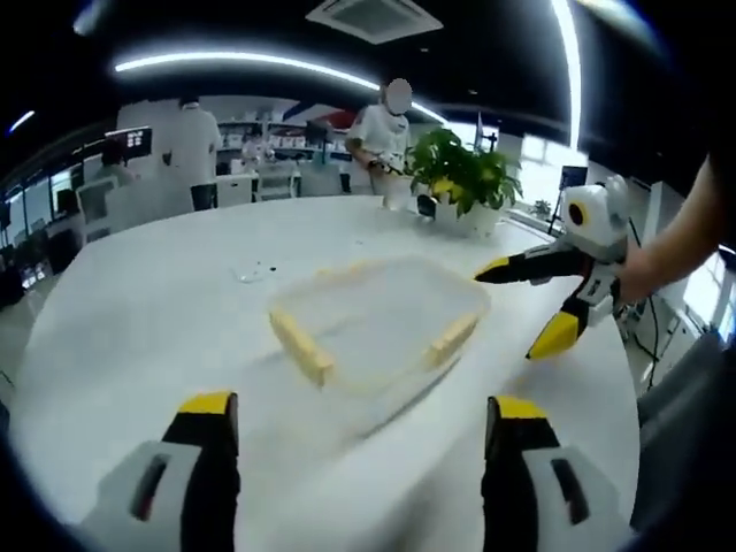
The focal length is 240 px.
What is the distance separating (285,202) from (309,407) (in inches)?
33.54

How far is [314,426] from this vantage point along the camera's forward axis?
0.153 m

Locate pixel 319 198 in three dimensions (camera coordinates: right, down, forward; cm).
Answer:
(-20.3, -38.0, 101.2)

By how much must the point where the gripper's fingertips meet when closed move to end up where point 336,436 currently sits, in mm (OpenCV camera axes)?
(-18, 57, 24)

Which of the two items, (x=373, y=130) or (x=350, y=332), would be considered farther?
(x=373, y=130)

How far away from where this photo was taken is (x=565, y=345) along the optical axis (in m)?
0.135

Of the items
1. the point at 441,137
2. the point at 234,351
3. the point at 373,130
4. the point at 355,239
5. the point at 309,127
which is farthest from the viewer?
the point at 309,127

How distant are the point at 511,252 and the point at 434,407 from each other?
65.9 cm

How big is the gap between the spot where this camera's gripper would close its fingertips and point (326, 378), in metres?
0.019

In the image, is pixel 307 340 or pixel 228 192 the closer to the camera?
pixel 307 340

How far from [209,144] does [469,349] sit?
2.560 m

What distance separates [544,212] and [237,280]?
4.585 metres

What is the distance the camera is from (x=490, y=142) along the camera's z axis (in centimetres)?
177.1

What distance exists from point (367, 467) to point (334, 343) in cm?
12.9

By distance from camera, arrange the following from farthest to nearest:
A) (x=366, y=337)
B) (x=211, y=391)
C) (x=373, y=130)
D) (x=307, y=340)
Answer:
(x=373, y=130) > (x=366, y=337) > (x=211, y=391) > (x=307, y=340)

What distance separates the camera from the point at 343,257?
17.07 inches

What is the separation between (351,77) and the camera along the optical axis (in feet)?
10.327

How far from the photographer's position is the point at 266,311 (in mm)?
266

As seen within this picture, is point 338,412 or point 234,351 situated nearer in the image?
point 338,412

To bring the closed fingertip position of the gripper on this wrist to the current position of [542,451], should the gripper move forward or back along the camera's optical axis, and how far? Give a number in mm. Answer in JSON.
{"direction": "back", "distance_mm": 78}

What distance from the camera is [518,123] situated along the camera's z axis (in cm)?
350.8

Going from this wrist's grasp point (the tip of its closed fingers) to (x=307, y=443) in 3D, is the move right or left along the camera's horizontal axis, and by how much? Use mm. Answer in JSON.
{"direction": "left", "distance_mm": 37}

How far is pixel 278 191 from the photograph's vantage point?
9.081 feet

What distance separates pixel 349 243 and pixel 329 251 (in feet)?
0.224

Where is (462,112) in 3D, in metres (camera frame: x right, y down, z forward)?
(2.108, -3.726, 3.963)

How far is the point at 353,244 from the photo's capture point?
0.503m

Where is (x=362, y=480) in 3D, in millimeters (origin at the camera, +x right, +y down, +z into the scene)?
(-2, 125, 119)
